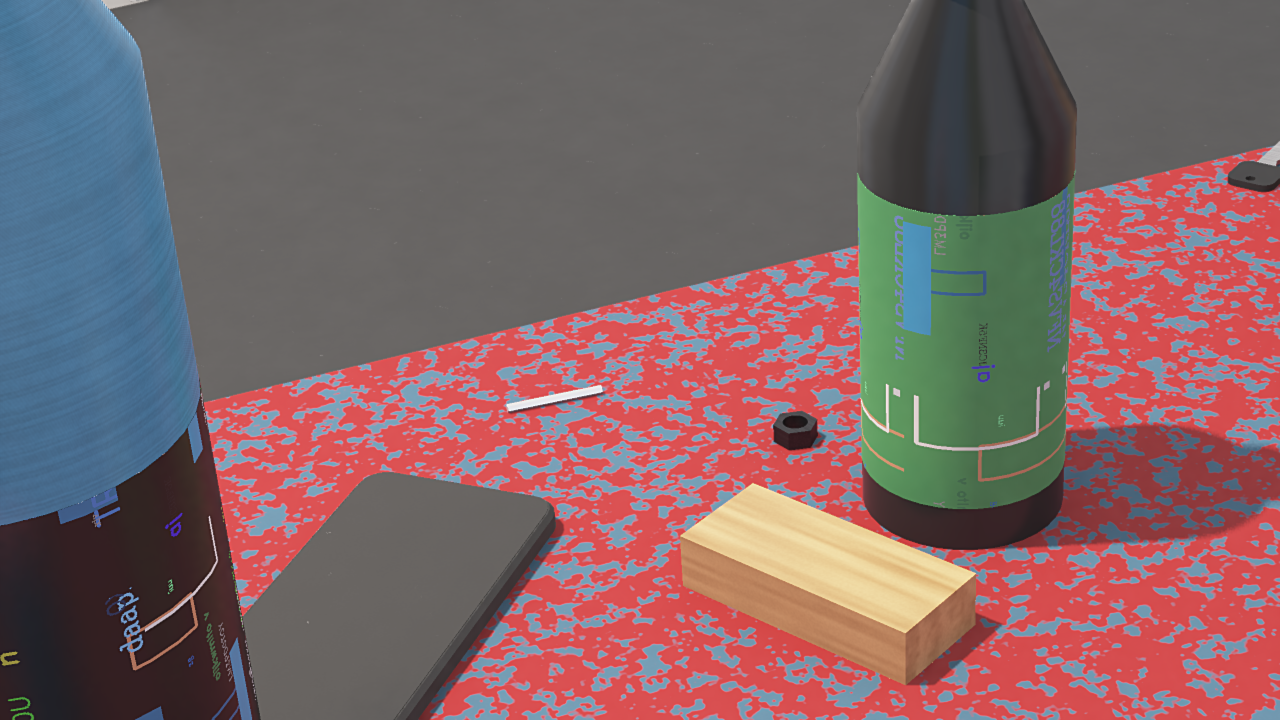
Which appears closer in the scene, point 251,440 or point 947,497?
point 947,497

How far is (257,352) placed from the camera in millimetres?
2110

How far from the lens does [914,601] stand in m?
0.656

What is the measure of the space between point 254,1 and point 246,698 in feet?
7.955

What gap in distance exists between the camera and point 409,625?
2.224 feet

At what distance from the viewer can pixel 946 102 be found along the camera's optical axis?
642 mm

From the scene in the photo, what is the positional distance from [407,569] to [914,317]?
0.169 m

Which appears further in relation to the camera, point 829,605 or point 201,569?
point 829,605

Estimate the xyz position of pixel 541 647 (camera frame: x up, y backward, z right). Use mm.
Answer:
(-83, -678, -29)

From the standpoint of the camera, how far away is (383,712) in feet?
2.111

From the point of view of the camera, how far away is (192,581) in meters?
0.505

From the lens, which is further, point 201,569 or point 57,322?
point 201,569

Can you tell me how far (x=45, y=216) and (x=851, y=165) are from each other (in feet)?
6.437

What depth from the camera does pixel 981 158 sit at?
25.28 inches

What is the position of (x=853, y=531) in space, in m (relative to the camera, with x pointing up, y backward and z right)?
(-0.050, -0.688, 0.063)

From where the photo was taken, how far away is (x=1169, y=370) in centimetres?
79.1

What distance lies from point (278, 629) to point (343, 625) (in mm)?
19
